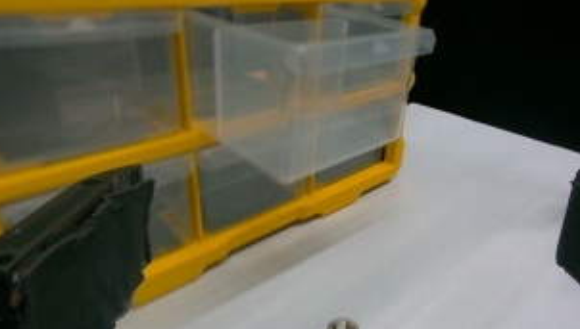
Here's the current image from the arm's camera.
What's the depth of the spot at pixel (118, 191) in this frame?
8.2 centimeters
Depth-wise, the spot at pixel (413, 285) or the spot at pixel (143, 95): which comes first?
the spot at pixel (143, 95)
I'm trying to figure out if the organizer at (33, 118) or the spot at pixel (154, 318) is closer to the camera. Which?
the organizer at (33, 118)
